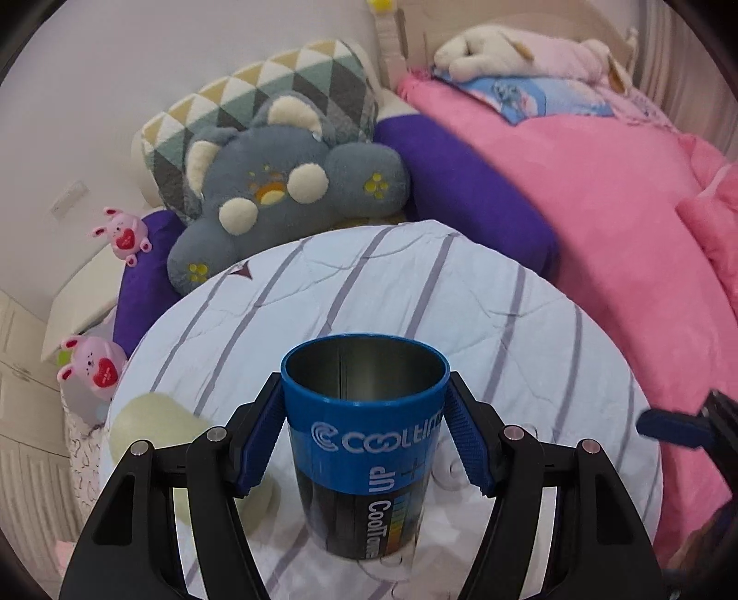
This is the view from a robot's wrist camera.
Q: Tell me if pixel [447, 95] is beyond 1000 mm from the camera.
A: No.
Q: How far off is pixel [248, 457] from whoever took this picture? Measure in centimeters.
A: Around 6.7 cm.
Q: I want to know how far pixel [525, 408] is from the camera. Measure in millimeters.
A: The camera is 159 mm from pixel [525, 408].
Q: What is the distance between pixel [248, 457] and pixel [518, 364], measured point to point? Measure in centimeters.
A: It's about 17.6 cm.
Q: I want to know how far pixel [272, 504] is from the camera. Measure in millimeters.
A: 155 mm, roughly.
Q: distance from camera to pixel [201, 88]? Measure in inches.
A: That's 22.0 in.
